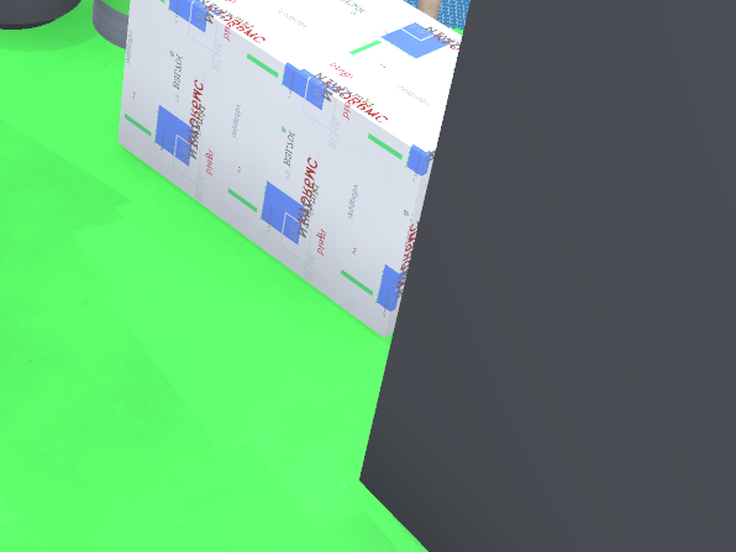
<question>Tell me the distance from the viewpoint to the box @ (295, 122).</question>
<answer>0.514m.</answer>
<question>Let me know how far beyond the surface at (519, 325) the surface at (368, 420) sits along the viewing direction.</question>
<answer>0.096m.</answer>
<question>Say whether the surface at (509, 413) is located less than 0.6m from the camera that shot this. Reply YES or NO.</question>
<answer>YES.</answer>
